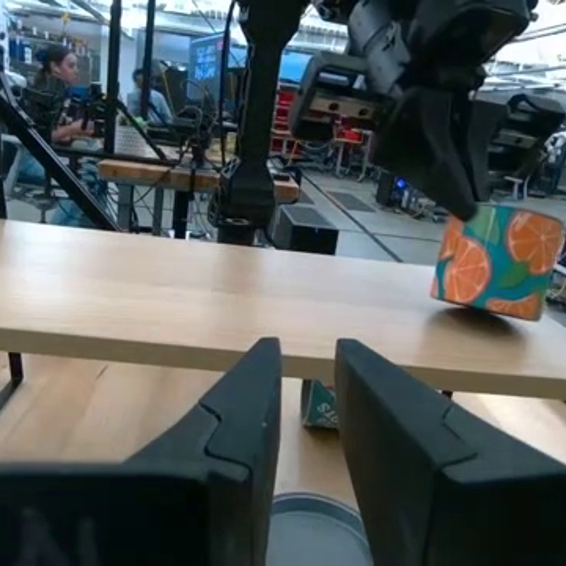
(1) Is the orange-patterned tin can seen at 497,261 less than 30cm away from the gripper tips or not?
(1) No (2) Yes
Solution: (2)
